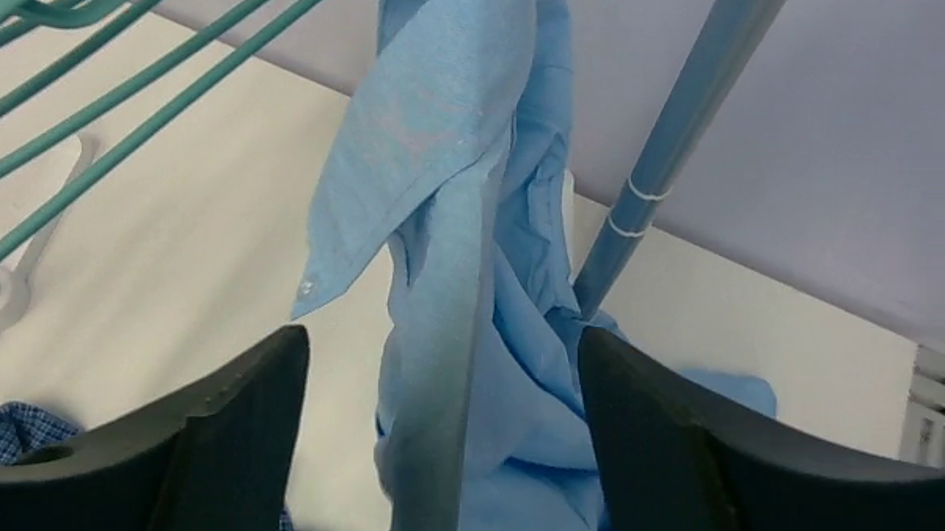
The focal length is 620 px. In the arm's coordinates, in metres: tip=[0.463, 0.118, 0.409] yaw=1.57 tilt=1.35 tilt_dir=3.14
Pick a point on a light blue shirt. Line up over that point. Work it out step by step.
Light blue shirt: pixel (445, 170)
Going straight down, the gripper lands at: (447, 510)
Error right in the picture ≈ 0.001 m
Error up in the picture ≈ 0.041 m
Picture right, in the arm's axes = (cos(yaw), sin(yaw)) = (cos(1.57), sin(1.57)) = (0.001, 1.000)
Picture up, in the arm's axes = (-sin(yaw), cos(yaw)) = (-1.000, 0.001)
Move = error right × picture right + error up × picture up = 0.001 × (0.001, 1.000) + 0.041 × (-1.000, 0.001) = (-0.041, 0.001) m
Target = tip + move = (0.463, 0.118) + (-0.041, 0.001) = (0.422, 0.119) m
Distance to move = √((-0.041)² + 0.001²) = 0.041 m
Already lined up (within 0.02 m)? 0.041 ≥ 0.02, so no
